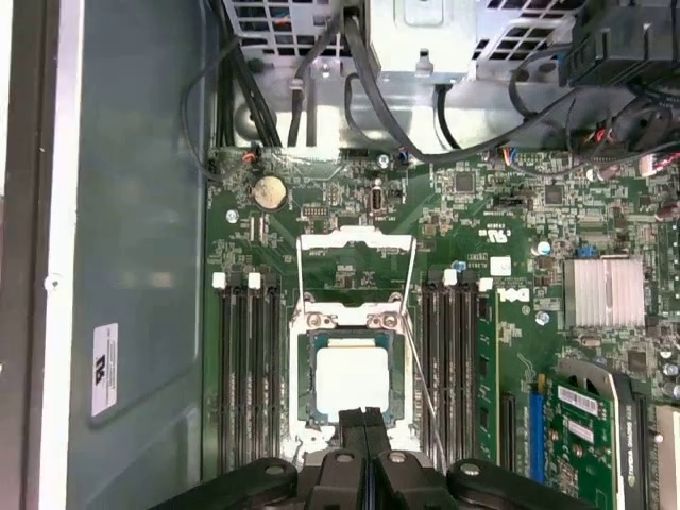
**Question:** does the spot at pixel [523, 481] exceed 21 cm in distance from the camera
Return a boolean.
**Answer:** false

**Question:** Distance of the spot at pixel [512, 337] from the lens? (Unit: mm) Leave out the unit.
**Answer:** 263

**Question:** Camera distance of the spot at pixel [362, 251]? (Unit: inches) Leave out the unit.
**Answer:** 10.4

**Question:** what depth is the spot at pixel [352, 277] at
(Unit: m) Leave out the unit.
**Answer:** 0.262

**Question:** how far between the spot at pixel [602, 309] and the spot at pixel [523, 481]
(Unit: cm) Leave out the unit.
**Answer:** 19.5

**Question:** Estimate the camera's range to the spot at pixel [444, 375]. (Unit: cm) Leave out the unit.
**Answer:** 25.7

